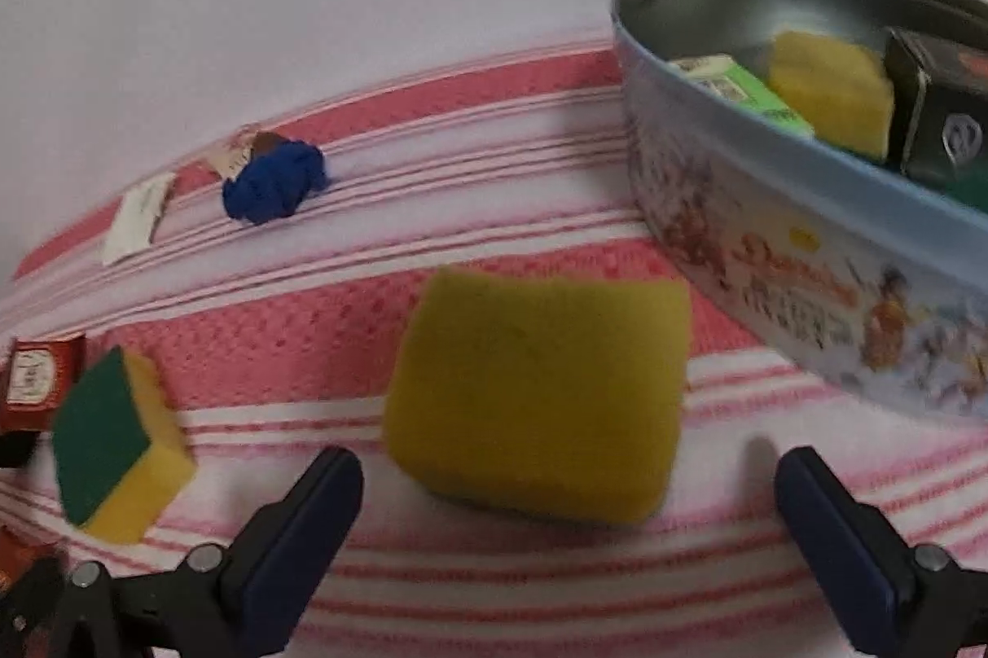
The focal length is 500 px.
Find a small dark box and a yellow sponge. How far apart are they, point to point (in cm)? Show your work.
Small dark box: at (968, 107), depth: about 13.3 cm
Yellow sponge: at (537, 397), depth: about 10.5 cm
Gap across the image: about 18.6 cm
Depth gap = 13.3 - 10.5 = 2.8 cm
Total distance = sqrt(gap across the image^2 + depth gap^2) = sqrt(18.6^2 + 2.8^2) = 18.8 cm
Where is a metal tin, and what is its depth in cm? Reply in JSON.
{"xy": [895, 291], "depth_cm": 9.2}
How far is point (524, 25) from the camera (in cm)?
29.8
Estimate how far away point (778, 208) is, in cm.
10.5
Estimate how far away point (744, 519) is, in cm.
10.9
